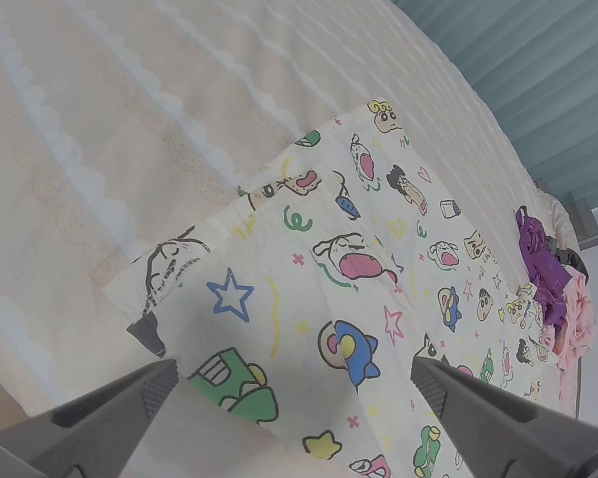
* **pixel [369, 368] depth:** 0.156 metres
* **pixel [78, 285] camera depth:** 0.095 metres
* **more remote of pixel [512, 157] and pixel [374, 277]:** Pixel [512, 157]
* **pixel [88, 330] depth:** 0.092 metres
